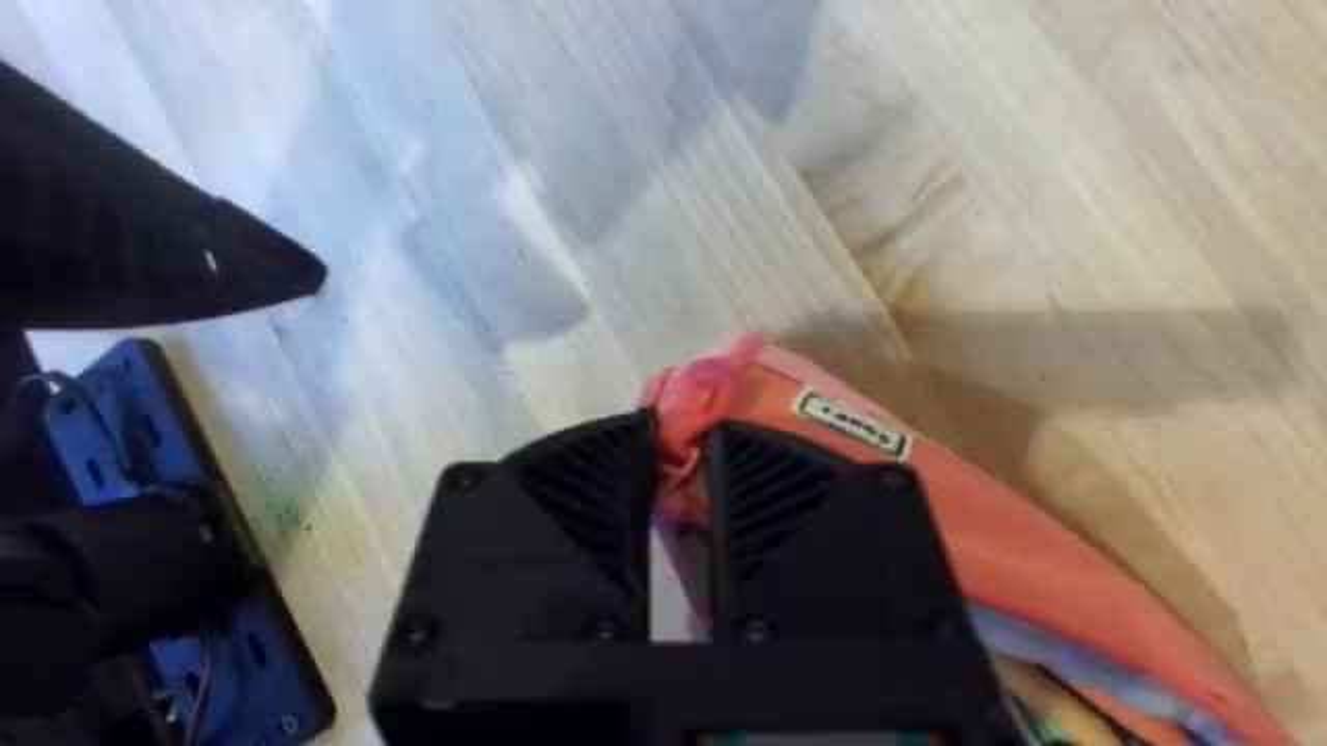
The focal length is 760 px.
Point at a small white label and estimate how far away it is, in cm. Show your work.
Pixel: (832, 413)
Edge pixels: (797, 398), (906, 449)
Size in pixels = sqrt((906 - 797)^2 + (449 - 398)^2) = 120 px
Physical size: about 3.3 cm
Distance = focal length * physical size / size in pixels = 760 * 3.3 / 120 = 20.9 cm
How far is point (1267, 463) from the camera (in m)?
0.237
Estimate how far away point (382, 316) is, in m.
0.323
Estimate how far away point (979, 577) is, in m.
0.206
